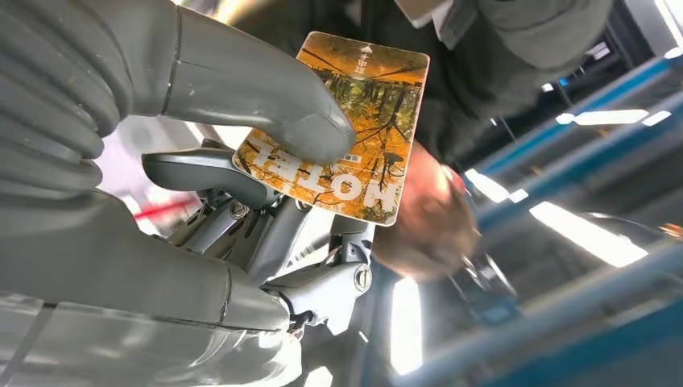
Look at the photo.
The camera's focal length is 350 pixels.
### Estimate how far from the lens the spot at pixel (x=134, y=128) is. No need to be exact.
It's 132cm away.

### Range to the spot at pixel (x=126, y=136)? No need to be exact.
Roughly 132cm.

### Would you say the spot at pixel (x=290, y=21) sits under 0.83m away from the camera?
yes

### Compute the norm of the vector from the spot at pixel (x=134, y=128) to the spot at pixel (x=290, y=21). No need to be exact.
My estimate is 104cm.

